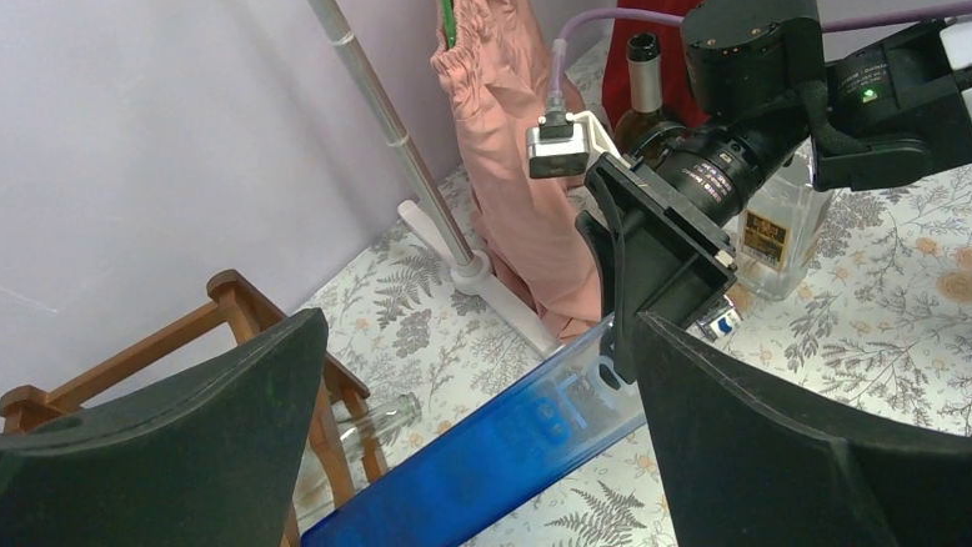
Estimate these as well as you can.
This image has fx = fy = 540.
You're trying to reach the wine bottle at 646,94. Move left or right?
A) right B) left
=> A) right
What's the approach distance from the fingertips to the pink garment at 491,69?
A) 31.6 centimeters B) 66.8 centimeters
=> A) 31.6 centimeters
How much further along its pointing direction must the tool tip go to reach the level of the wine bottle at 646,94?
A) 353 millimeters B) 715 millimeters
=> A) 353 millimeters
